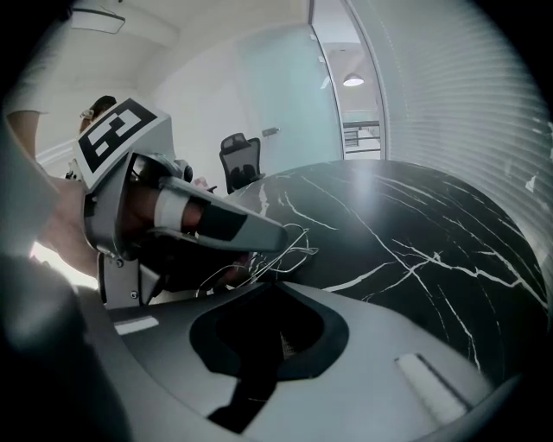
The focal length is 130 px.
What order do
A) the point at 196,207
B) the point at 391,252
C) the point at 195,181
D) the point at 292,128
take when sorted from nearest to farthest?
1. the point at 196,207
2. the point at 391,252
3. the point at 195,181
4. the point at 292,128

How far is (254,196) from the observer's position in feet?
1.255

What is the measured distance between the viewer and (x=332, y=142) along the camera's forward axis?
4.449 feet

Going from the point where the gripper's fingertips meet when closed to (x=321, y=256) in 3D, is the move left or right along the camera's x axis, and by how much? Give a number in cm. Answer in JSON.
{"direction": "right", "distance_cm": 6.0}

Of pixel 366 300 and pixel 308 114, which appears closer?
pixel 366 300

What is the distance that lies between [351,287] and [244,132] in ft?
5.899

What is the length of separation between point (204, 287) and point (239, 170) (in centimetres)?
145.3

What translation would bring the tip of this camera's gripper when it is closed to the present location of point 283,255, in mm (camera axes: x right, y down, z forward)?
(16, -6, 56)

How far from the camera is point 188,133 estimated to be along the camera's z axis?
1.478 meters

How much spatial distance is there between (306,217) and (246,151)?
4.457ft

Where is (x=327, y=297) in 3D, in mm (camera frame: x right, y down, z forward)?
(33, 51, 74)

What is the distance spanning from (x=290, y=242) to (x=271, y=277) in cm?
5.9

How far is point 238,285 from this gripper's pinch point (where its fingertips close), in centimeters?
5.4

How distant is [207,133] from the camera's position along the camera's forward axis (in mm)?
1465

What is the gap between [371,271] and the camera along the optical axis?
0.356 feet

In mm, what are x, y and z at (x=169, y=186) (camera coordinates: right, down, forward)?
(-66, -20, 66)

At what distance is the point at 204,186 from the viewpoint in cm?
126.0

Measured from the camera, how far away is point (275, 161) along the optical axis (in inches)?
61.33

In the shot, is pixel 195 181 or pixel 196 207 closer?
pixel 196 207

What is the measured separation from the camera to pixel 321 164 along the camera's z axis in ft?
1.764

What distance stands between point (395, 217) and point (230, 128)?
6.108 ft

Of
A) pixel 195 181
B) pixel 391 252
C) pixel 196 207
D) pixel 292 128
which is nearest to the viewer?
pixel 196 207

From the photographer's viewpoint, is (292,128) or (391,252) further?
(292,128)

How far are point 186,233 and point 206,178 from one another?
6.909 ft

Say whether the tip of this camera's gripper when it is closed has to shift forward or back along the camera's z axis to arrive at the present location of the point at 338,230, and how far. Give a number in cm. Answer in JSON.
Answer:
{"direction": "forward", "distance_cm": 6.6}

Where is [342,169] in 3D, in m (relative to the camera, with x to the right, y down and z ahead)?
(0.227, -0.168, 0.405)

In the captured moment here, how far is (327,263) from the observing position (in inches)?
5.27
